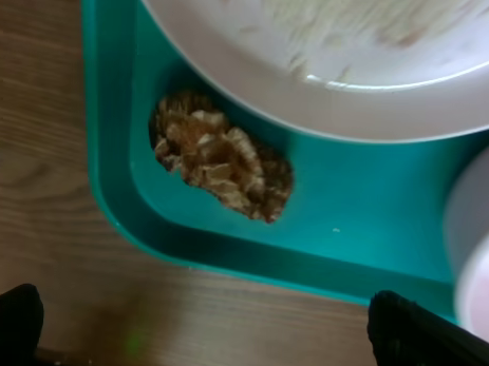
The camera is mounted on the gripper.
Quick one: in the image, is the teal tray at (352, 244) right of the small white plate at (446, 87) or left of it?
left
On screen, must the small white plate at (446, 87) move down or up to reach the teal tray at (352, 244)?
down
